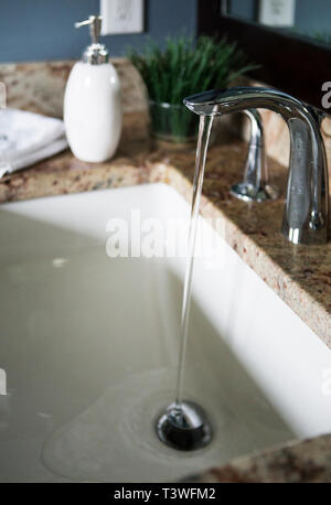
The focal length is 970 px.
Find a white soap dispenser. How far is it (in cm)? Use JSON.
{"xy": [93, 101], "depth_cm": 114.9}
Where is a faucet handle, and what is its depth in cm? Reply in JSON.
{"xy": [255, 167], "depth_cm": 110.9}
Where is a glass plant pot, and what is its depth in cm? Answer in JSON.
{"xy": [172, 122], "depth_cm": 121.6}
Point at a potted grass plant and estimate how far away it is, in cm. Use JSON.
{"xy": [184, 79], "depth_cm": 119.3}
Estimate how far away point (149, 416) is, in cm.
104.4
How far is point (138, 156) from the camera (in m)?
1.221
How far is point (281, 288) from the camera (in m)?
0.979
